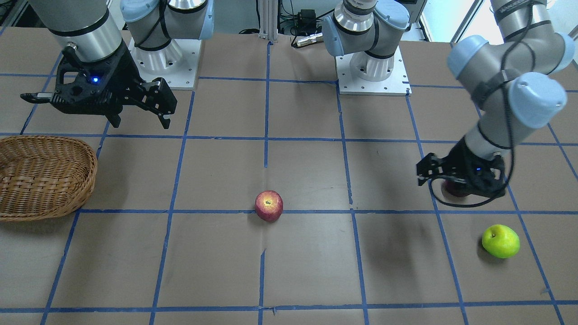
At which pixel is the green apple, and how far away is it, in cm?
(501, 241), 76.8 cm
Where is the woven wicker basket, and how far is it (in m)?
(41, 177), 0.854 m
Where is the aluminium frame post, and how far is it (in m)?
(267, 9), 1.090 m
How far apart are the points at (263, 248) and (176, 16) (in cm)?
69.4
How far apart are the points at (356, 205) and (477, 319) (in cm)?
38.5
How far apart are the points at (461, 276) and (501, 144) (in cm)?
42.3
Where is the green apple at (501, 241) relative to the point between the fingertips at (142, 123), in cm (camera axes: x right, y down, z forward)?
78.6, 26.2, 19.1
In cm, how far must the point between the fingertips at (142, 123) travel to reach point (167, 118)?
6.2
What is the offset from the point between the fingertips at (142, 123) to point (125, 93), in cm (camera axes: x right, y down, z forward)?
1.4, -3.6, -8.6
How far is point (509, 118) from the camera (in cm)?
48.8
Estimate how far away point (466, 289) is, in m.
0.776
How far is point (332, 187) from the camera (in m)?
0.899
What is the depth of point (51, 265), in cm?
75.5
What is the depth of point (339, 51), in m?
0.937
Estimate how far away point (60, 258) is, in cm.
76.7
